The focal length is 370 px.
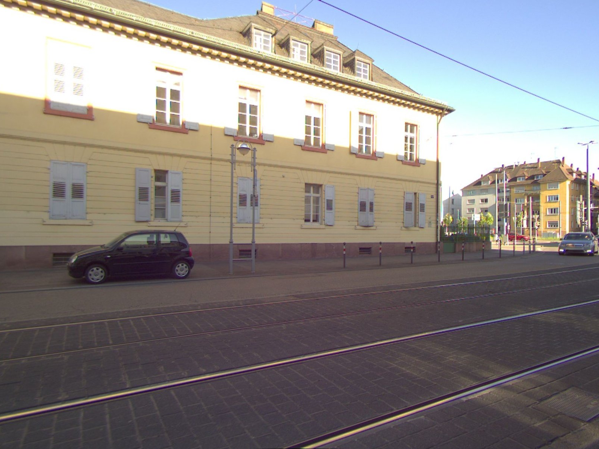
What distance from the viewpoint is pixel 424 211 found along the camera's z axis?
23.1m

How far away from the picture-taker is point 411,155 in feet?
74.9

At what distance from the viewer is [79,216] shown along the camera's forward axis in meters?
13.7

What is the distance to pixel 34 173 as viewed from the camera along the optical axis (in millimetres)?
12973

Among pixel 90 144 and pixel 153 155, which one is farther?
pixel 153 155

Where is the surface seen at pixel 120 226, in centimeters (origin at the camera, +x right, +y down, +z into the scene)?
(-694, 9, 1434)

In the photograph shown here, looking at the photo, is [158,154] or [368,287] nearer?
[368,287]

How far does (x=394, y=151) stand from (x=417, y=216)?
4108 millimetres

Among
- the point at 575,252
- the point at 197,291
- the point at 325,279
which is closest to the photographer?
the point at 197,291

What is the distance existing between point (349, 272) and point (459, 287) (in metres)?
4.40

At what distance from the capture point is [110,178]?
46.5ft

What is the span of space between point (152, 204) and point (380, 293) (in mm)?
10657

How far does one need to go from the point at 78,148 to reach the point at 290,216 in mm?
9229

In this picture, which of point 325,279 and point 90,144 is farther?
point 90,144

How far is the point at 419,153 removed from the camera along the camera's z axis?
74.6 ft

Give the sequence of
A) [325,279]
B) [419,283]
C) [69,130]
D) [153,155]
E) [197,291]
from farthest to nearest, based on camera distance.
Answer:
[153,155]
[69,130]
[325,279]
[419,283]
[197,291]

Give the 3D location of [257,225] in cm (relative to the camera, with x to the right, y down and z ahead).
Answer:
(-194, 4, 1726)

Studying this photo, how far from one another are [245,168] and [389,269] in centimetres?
779

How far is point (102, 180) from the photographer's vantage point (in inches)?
552

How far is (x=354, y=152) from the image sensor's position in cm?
2018

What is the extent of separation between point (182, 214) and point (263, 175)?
13.6ft

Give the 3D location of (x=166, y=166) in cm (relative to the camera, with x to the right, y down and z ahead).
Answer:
(-545, -229, 1519)

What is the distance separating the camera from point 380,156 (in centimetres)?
2115
